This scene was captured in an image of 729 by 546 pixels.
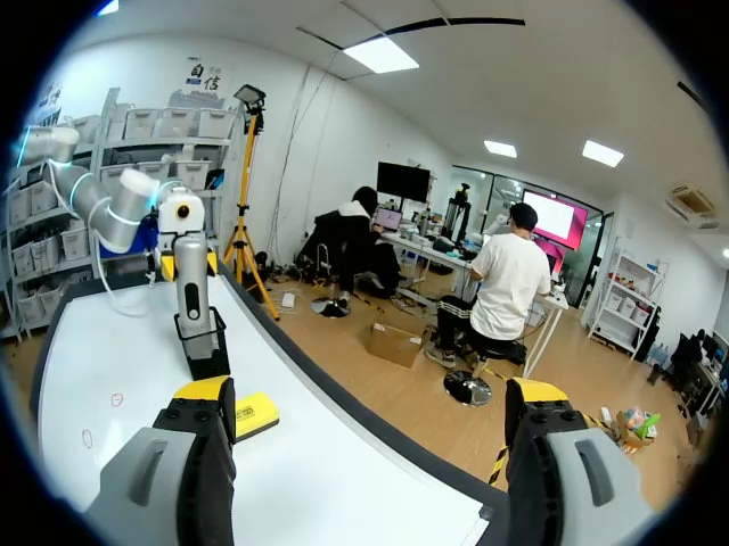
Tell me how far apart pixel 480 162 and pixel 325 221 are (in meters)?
4.901

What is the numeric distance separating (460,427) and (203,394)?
4.893 feet

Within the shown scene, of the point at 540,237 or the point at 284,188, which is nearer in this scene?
the point at 540,237

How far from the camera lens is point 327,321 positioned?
203.0cm

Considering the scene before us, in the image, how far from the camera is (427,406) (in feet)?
4.266

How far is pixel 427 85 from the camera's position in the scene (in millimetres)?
2324

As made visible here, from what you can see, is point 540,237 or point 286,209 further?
point 286,209

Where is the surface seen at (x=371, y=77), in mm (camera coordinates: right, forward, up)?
(19, 2379, 2678)

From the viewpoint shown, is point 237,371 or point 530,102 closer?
point 237,371

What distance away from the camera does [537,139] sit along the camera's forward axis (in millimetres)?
2646

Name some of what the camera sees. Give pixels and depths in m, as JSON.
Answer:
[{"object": "holder", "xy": [206, 348], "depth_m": 0.286}, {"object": "probe", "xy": [193, 286], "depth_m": 0.255}]

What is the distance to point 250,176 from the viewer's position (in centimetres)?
216.9

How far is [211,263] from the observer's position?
28.6cm

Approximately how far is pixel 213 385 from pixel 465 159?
6.316m

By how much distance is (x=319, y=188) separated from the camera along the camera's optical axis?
290.3 centimetres

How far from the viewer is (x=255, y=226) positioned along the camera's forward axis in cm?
243.2

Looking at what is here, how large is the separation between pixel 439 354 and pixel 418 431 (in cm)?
72.1

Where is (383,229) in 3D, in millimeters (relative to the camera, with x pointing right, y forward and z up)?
(113, 2081, 433)
